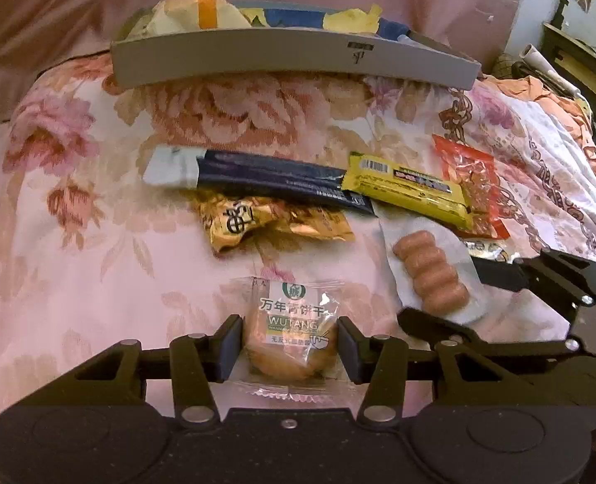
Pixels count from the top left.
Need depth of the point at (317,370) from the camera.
132 millimeters
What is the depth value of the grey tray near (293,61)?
203 millimeters
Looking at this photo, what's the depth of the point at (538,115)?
480 millimeters
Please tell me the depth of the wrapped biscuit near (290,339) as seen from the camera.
133 millimeters
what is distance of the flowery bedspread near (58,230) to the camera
166 millimeters
